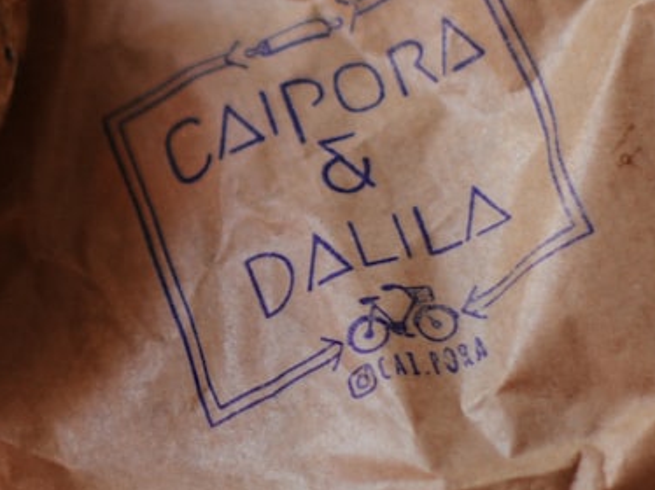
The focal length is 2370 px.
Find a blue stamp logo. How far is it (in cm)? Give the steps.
Pixel: (349, 188)
Edges: (174, 321), (528, 51)
Size in pixels = √((528 - 174)² + (321 - 51)²) = 445 px
True size ≈ 9.0 cm
Distance = focal length × true size / size in pixels = 2370 × 9.0 / 445 = 47.9 cm
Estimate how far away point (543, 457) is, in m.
0.449
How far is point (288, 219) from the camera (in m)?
0.481
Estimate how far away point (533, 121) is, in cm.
47.3
